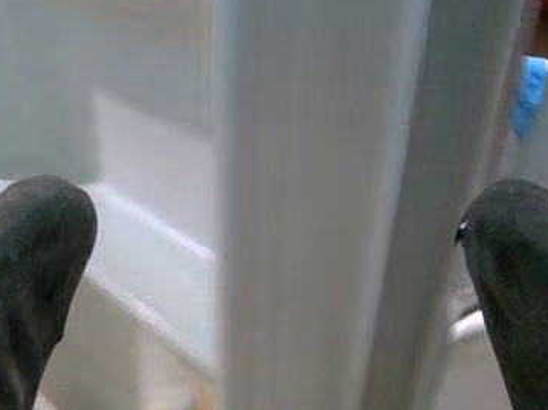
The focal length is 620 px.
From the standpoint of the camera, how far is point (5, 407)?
6.7 centimetres

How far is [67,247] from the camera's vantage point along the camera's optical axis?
8.9cm

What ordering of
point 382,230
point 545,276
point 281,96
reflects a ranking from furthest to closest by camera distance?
1. point 382,230
2. point 281,96
3. point 545,276

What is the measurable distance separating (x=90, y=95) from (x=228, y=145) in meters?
0.253

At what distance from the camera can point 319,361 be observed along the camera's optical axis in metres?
0.283

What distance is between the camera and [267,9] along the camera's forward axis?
0.182m

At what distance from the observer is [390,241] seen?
0.843 feet

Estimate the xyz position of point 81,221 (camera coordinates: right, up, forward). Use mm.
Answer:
(-30, -3, 95)

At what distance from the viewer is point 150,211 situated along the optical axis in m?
0.414

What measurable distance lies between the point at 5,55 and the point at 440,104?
36.1 cm

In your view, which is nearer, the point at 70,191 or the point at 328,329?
the point at 70,191

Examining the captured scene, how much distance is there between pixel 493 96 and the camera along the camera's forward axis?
0.230 meters

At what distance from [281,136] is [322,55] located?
30 millimetres

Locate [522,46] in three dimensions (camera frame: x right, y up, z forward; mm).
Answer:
(88, 56, 221)

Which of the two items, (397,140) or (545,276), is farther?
(397,140)

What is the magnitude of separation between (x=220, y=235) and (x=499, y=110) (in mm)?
115

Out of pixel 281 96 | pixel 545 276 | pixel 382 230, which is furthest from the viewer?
pixel 382 230

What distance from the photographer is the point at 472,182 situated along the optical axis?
0.250 meters

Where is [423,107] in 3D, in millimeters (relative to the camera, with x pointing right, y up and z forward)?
(54, 36, 227)

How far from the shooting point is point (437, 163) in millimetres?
243

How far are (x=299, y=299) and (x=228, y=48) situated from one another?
11.4 cm

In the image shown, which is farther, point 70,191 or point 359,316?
point 359,316

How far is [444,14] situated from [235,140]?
83 mm
